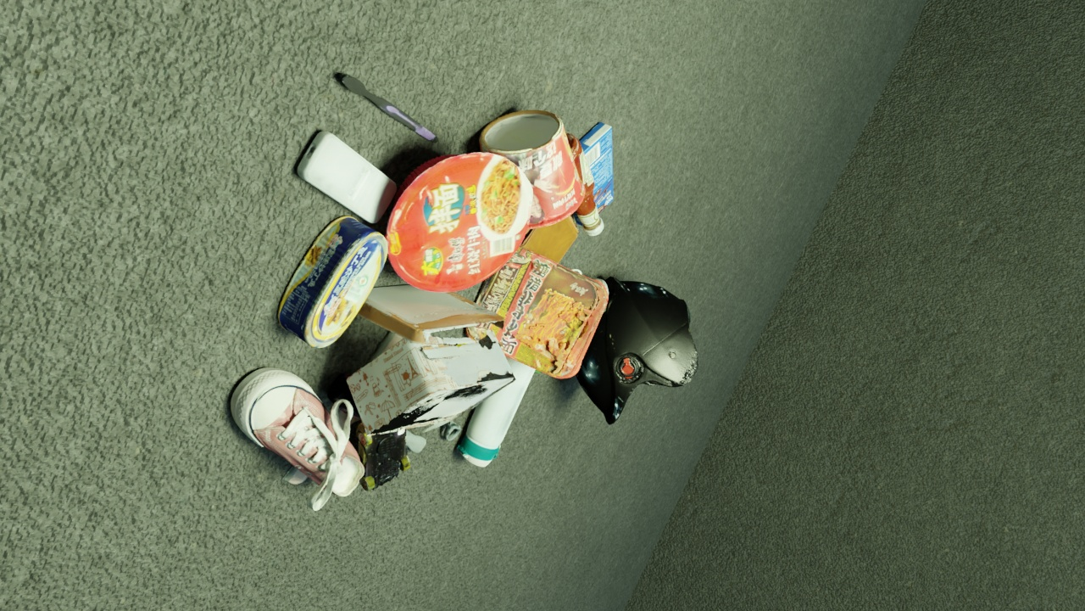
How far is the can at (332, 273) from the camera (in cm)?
87.1
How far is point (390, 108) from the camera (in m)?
0.852
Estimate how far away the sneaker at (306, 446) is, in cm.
92.3
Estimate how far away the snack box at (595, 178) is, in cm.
127.5
